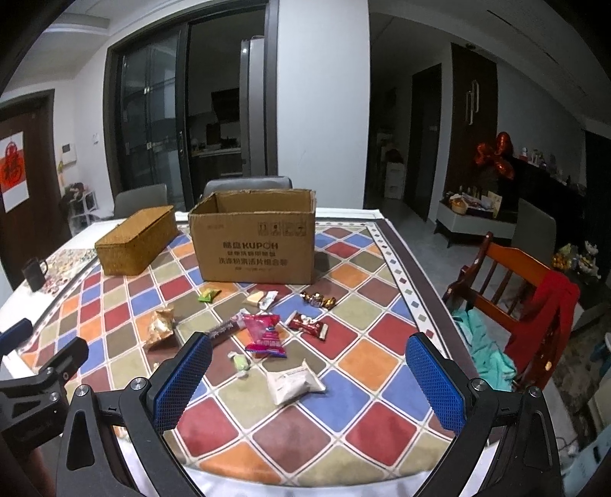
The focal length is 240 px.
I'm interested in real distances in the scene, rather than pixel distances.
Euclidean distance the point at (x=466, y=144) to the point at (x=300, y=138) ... 186.4cm.
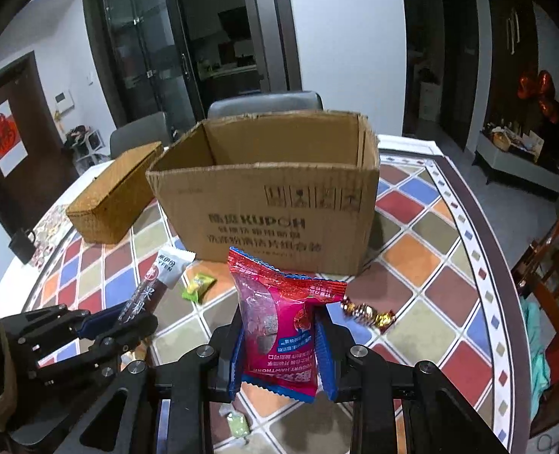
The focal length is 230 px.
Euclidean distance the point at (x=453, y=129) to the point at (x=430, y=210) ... 289.1cm.
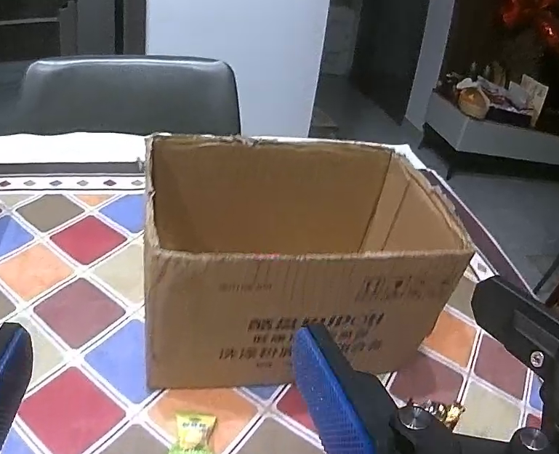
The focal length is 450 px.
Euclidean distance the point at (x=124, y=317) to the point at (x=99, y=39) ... 129.2cm.
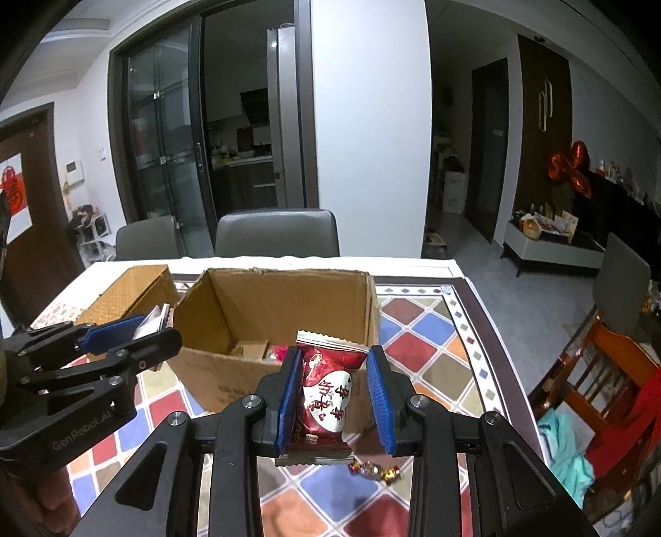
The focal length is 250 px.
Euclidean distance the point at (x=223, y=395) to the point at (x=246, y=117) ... 381.6cm.
